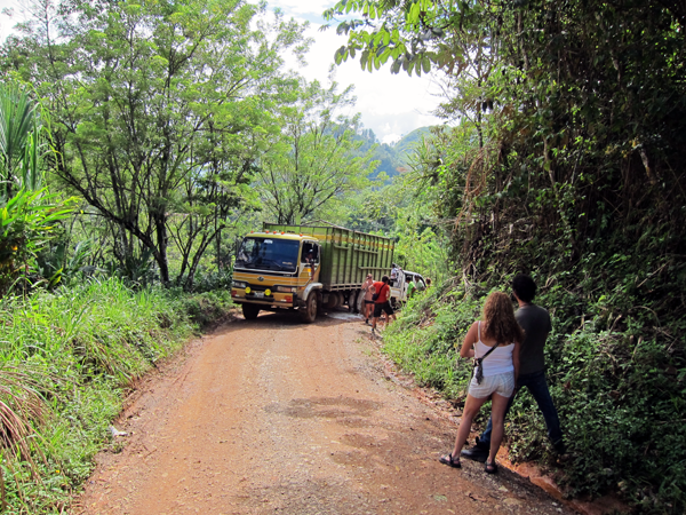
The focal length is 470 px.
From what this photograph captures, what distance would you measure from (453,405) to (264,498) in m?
3.55

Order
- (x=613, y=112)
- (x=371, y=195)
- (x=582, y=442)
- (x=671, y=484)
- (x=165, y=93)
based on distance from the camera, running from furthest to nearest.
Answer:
1. (x=371, y=195)
2. (x=165, y=93)
3. (x=613, y=112)
4. (x=582, y=442)
5. (x=671, y=484)

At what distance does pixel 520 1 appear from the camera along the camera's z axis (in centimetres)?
456

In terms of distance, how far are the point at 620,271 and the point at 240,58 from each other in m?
11.5

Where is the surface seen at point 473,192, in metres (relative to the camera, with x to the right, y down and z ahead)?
(2.46, -1.21, 8.91)

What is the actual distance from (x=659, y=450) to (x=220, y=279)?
1760 cm

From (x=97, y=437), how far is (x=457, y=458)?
11.5 feet

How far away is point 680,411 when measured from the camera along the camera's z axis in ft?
13.3

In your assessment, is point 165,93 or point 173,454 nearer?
point 173,454

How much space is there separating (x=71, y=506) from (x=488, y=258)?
7.35 metres

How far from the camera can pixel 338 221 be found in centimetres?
2725

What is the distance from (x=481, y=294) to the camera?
8.43 m

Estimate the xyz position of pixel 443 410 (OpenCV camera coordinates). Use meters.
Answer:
(1.35, 2.07, 6.42)

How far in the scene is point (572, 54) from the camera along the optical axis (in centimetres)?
566

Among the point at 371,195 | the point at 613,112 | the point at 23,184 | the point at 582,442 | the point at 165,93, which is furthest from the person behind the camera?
the point at 371,195

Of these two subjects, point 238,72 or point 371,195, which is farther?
point 371,195

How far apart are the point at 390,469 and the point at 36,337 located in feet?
14.0

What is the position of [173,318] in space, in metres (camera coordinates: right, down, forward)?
(-3.66, 1.32, 10.23)

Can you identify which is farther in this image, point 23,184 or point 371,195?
point 371,195

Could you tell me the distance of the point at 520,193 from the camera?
7688 mm

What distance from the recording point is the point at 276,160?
1736 centimetres

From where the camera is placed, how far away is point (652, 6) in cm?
467

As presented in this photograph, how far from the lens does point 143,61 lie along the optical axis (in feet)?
39.2
